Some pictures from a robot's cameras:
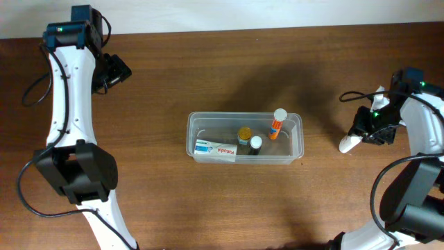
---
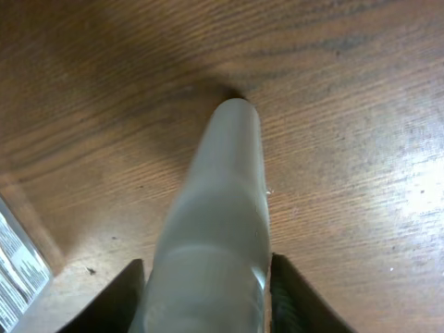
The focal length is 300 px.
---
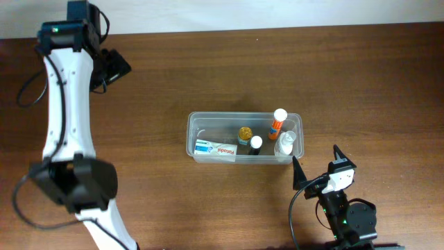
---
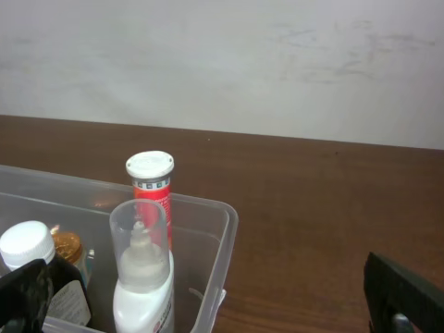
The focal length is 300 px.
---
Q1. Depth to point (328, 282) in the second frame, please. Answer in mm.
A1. roughly 203 millimetres

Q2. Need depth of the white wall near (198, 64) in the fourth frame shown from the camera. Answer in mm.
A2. roughly 568 millimetres

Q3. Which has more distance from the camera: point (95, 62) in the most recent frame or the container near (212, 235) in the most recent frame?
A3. point (95, 62) in the most recent frame

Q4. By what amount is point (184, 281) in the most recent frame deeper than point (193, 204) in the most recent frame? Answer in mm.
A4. roughly 44 millimetres

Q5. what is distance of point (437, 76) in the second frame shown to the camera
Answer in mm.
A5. roughly 143 millimetres

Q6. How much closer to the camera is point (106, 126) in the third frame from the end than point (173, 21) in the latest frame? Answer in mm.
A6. 365 millimetres

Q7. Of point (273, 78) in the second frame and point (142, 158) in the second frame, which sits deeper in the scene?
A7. point (142, 158) in the second frame

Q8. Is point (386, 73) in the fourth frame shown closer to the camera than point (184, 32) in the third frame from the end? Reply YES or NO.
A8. NO

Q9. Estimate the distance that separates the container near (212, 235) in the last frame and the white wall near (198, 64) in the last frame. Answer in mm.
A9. roughly 402 millimetres

